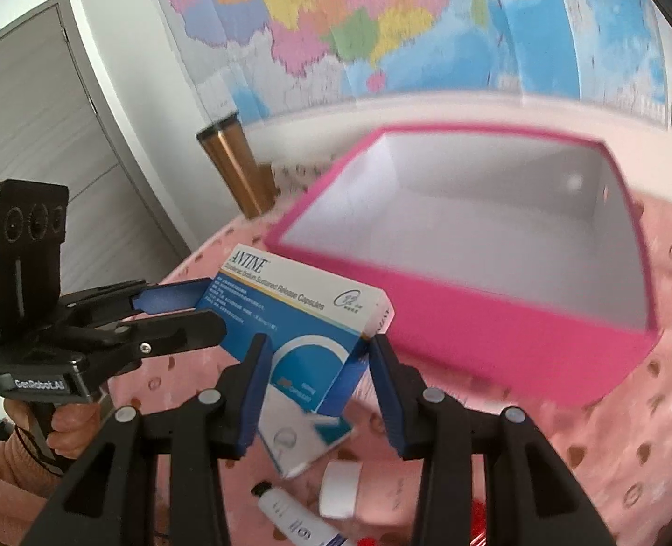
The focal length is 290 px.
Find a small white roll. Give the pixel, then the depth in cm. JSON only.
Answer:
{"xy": [341, 490], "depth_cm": 14.0}

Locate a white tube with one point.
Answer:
(306, 527)

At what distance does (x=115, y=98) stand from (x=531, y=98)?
1.543m

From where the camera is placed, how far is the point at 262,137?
556 mm

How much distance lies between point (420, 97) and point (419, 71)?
38mm

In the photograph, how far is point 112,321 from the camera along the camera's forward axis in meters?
0.147

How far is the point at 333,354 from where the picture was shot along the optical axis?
112mm

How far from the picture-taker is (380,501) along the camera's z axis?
13.0 cm

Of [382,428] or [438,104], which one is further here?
[438,104]

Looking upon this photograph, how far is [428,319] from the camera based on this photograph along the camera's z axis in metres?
0.171

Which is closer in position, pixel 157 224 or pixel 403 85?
pixel 403 85

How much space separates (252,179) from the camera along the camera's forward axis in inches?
19.24

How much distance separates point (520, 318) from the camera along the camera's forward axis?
12.2 centimetres

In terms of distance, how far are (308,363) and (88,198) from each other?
1.435m

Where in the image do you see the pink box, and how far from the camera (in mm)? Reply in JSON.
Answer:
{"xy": [493, 304], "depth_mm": 128}

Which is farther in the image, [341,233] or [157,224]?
[157,224]

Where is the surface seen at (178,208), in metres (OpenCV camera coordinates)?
(-0.806, -0.333, 1.288)

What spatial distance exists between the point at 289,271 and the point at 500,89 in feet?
1.052

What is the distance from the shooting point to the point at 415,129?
1.044 feet

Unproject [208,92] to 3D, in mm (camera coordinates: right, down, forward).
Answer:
(-299, -436, 540)
